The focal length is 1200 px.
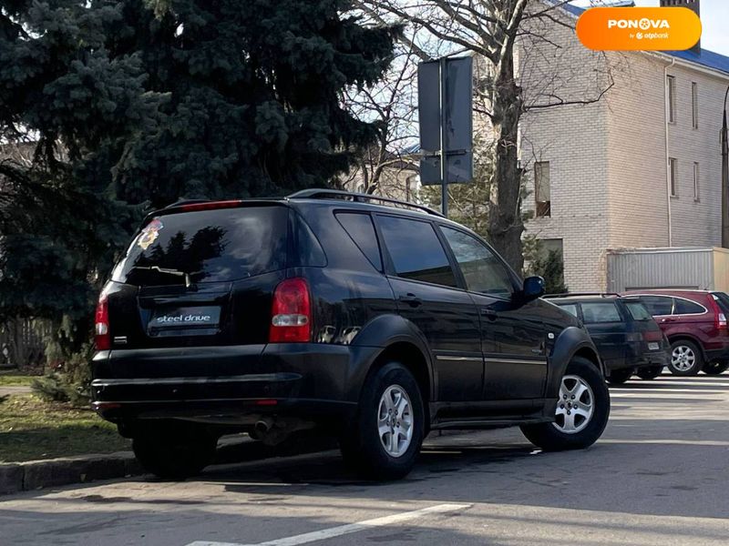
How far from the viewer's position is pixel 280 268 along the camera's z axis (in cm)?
773

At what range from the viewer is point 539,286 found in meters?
9.92

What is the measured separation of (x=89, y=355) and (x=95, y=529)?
252 inches

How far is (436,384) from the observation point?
879 centimetres

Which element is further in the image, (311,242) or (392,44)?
(392,44)

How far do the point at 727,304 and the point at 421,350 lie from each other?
670 inches

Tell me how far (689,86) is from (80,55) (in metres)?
35.9

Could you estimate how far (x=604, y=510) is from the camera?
22.8 ft

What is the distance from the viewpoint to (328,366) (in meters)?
7.71

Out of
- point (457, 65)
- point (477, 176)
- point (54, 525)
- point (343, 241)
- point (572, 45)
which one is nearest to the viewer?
point (54, 525)

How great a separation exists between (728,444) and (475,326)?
2.77 meters

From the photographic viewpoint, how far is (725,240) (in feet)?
117

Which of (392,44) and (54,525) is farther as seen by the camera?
(392,44)

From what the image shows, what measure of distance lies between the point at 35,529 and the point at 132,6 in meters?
8.89

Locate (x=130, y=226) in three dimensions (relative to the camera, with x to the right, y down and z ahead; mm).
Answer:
(-2278, -457, 11656)

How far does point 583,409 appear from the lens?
1061 cm

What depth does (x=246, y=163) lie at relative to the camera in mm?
14445

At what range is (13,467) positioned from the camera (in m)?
8.47

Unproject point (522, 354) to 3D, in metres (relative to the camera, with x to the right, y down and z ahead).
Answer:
(1.30, 0.67, 9.87)

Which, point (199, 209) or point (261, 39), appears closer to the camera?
point (199, 209)

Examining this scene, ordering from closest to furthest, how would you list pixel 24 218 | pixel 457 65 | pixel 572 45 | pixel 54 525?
pixel 54 525, pixel 24 218, pixel 457 65, pixel 572 45

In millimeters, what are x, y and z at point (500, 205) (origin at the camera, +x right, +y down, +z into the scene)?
(2602, -1297, 22844)

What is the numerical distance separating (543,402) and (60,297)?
4.29 metres
